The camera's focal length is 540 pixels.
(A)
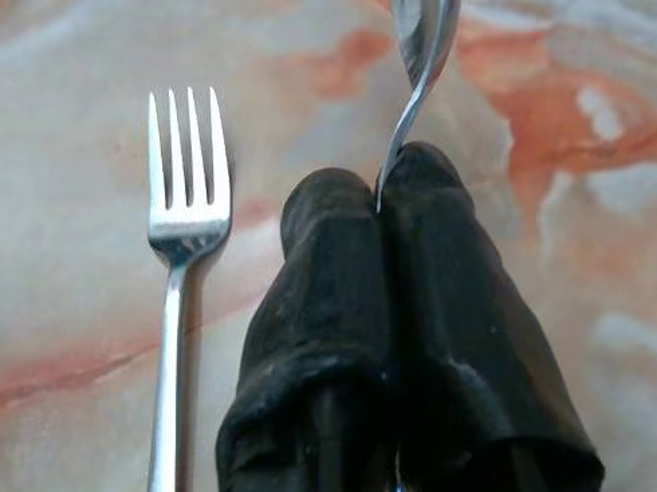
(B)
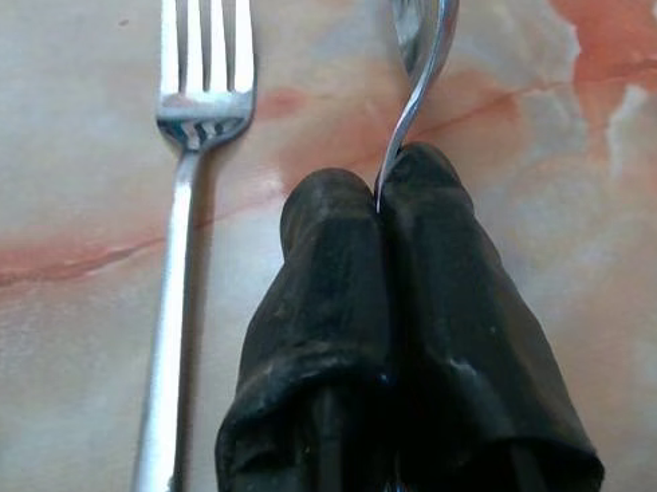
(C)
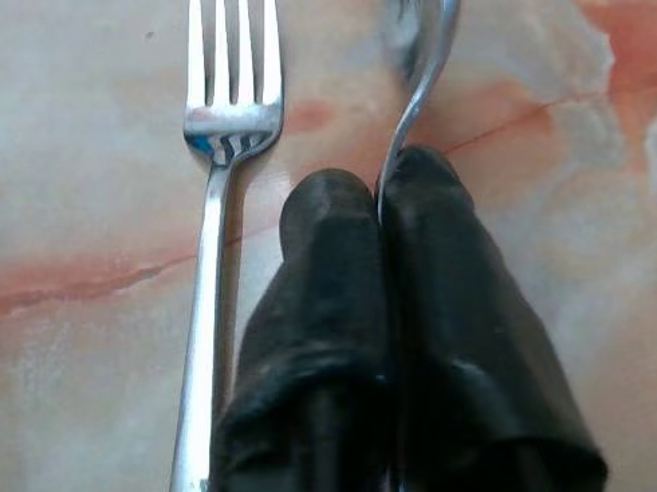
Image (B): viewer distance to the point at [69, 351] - 4.0in.
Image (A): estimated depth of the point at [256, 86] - 6.9in.
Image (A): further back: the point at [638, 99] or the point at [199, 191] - The point at [638, 99].
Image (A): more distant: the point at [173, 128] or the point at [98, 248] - The point at [173, 128].
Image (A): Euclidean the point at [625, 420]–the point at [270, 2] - 7.1in.
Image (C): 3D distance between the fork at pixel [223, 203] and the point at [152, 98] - 1.5in.
